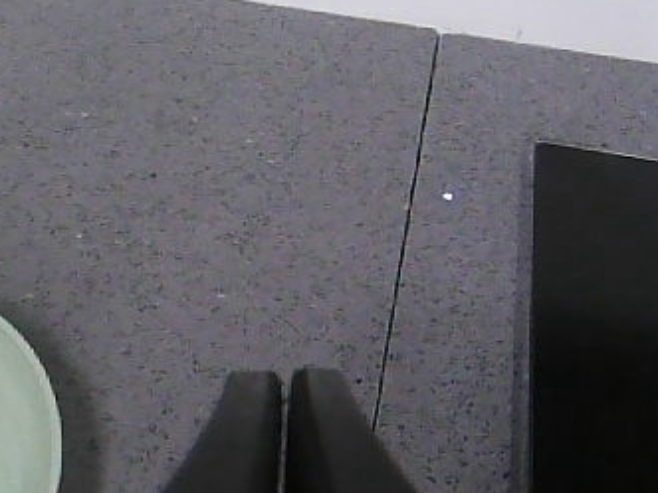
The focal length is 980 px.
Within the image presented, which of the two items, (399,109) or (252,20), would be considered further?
(252,20)

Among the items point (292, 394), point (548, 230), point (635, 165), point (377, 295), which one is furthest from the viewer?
point (635, 165)

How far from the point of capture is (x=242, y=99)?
54.8 centimetres

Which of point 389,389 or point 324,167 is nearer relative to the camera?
point 389,389

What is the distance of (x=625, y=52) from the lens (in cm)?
60.6

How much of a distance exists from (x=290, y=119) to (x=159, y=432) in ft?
0.699

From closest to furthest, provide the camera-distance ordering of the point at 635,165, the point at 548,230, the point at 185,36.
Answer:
the point at 548,230 → the point at 635,165 → the point at 185,36

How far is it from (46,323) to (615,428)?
23.8cm

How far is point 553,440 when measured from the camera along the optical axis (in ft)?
1.282

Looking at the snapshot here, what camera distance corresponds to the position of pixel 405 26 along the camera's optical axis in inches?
24.24

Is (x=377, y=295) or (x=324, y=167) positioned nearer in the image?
(x=377, y=295)

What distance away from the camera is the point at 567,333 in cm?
43.3

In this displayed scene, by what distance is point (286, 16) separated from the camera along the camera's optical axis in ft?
2.015

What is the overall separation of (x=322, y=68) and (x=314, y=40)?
1.22 inches

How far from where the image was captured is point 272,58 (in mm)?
581

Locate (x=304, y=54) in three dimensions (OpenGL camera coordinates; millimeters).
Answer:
(-15, 116, -584)

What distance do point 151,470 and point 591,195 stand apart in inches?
10.32

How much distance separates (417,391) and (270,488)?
322mm

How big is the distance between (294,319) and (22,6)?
305mm

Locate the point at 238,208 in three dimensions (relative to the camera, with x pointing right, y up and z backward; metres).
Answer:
(-0.044, 0.019, -0.484)

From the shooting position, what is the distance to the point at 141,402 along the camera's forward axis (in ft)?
1.296

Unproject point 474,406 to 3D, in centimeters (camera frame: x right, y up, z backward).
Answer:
(5.9, -6.5, -40.7)

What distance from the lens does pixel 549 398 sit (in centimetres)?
40.6
